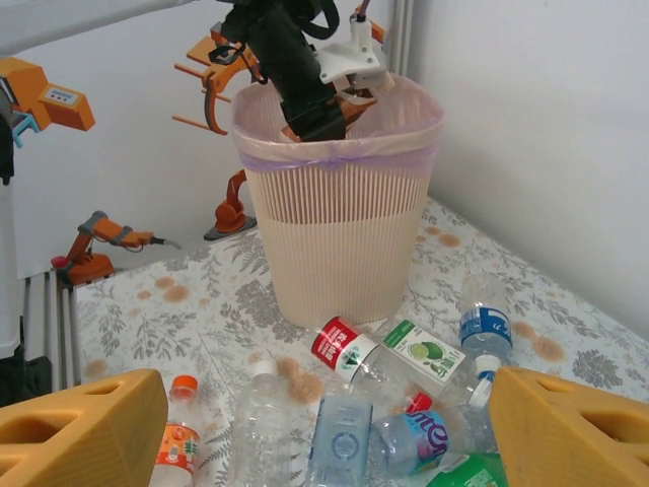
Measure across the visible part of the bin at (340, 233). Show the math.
Physical size ≈ 21.3 cm
Edge pixels: (253, 207), (426, 196)
Size in pixels = √((426 − 253)² + (207 − 196)²) = 173 px
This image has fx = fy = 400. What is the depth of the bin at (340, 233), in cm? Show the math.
Depth = focal length × physical size ÷ size in pixels = 400 × 21.3 ÷ 173 = 49.2 cm
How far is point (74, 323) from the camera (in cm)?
62.2
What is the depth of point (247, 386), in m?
0.49
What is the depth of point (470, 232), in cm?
77.4
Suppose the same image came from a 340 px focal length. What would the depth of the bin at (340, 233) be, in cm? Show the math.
Depth = focal length × physical size ÷ size in pixels = 340 × 21.3 ÷ 173 = 41.9 cm
